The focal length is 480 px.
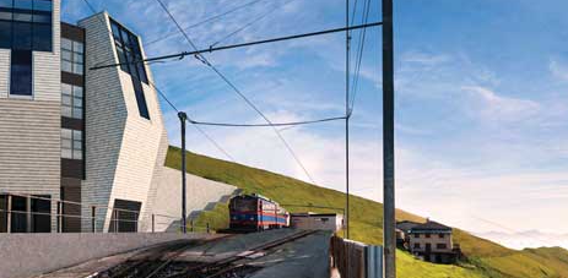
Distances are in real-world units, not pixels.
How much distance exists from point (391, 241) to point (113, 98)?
27.1 m

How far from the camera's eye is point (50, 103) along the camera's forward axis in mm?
30437

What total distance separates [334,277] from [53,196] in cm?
2220

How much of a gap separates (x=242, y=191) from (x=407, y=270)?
37.2 metres

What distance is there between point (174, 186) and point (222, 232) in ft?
39.7

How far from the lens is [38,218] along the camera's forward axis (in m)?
32.2

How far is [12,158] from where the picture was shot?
97.5 feet

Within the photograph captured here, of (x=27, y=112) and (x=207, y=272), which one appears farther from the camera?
(x=27, y=112)

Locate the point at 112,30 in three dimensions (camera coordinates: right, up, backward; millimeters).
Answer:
(-12408, 7881, -34697)

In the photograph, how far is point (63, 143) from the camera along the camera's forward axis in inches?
1260

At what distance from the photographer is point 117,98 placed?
3340 cm

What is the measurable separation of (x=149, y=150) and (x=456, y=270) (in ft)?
170

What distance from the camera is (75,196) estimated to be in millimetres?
32553

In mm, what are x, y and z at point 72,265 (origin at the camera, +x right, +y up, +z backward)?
(-8944, -5358, -20449)

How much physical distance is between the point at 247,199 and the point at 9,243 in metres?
24.5

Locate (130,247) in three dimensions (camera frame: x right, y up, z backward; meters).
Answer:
(-8.30, -5.91, -26.11)

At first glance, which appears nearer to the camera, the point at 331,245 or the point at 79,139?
the point at 331,245

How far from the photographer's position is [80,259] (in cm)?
2120

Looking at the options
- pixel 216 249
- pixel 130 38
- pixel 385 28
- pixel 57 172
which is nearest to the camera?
pixel 385 28

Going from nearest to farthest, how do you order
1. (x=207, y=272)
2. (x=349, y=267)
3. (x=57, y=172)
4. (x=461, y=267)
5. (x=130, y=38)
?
(x=349, y=267), (x=207, y=272), (x=57, y=172), (x=130, y=38), (x=461, y=267)

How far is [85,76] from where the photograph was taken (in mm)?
34042

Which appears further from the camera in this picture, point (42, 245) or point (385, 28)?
point (42, 245)

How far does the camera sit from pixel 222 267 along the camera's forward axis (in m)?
18.8
